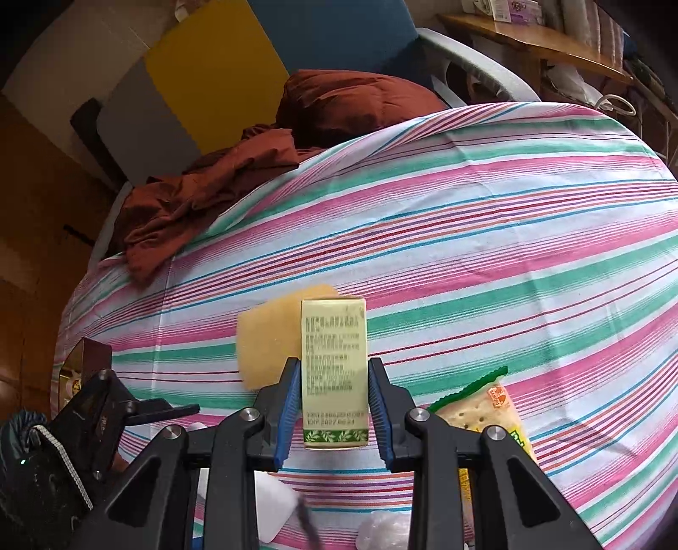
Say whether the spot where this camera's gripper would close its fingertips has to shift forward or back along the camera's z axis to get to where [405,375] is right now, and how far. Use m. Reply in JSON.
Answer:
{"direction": "forward", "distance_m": 0.028}

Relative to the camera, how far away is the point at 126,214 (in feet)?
0.849

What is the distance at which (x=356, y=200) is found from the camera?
0.222 m

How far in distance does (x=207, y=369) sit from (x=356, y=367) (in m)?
0.164

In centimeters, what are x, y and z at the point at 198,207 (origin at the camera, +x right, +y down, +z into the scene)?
(-14.9, -9.8, 25.1)

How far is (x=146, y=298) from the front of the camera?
291 millimetres

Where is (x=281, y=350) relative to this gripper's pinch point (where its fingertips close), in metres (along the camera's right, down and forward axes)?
(-0.033, -0.003, 0.027)

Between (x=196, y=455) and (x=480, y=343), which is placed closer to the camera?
(x=196, y=455)

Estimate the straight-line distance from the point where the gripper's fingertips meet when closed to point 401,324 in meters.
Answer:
0.064

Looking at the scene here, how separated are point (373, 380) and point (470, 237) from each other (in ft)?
0.447

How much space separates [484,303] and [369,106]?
13.42 inches

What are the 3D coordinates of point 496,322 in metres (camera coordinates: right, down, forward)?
(0.108, 0.018, 0.146)

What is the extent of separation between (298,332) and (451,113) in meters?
0.253

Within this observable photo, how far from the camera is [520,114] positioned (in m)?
0.178

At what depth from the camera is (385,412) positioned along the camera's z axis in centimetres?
8.2

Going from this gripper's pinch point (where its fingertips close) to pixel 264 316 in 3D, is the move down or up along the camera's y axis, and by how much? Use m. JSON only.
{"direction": "up", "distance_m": 0.023}

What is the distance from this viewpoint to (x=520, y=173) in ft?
0.565

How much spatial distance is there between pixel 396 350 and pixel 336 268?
0.261 ft

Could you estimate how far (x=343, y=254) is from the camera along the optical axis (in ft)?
0.676

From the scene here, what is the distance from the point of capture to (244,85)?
523 mm

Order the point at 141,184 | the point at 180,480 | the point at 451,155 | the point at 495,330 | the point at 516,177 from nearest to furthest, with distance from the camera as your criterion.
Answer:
the point at 180,480 → the point at 495,330 → the point at 516,177 → the point at 451,155 → the point at 141,184

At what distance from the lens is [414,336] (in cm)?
16.4

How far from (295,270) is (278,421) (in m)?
0.154

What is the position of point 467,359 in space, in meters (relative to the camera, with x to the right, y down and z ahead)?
(0.085, 0.041, 0.146)

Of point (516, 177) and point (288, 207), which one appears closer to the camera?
point (516, 177)

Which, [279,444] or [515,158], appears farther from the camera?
[515,158]

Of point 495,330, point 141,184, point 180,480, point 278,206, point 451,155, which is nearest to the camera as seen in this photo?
point 180,480
